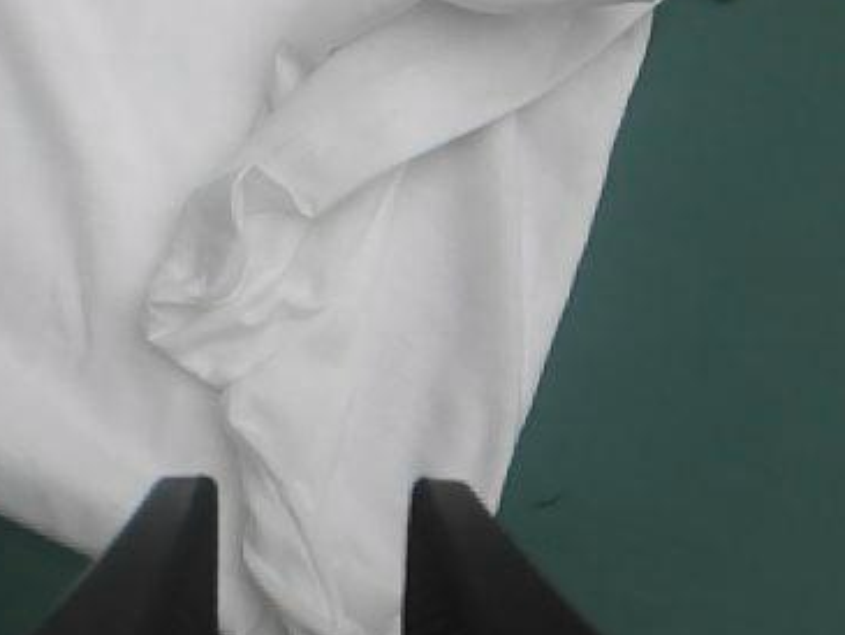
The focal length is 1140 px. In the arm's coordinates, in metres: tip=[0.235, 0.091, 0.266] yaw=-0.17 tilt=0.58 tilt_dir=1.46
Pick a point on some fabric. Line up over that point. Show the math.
Fabric: pixel (72, 133)
Spot straight below the gripper: (327, 527)
Offset right in the image ≈ -0.072 m
Offset up in the image ≈ 0.106 m
Image right, in the arm's axes = (cos(yaw), sin(yaw)) = (cos(-0.17), sin(-0.17)) = (0.986, -0.169)
Image up, in the arm's axes = (-sin(yaw), cos(yaw)) = (0.169, 0.986)
Move = offset right × image right + offset up × image up = -0.072 × (0.986, -0.169) + 0.106 × (0.169, 0.986) = (-0.053, 0.117) m
Goal = tip + move = (0.235, 0.091) + (-0.053, 0.117) = (0.182, 0.208) m
Length of the move = √((-0.053)² + 0.117²) = 0.128 m
Lined up before moving (within 0.02 m)? 0.128 ≥ 0.02, so no
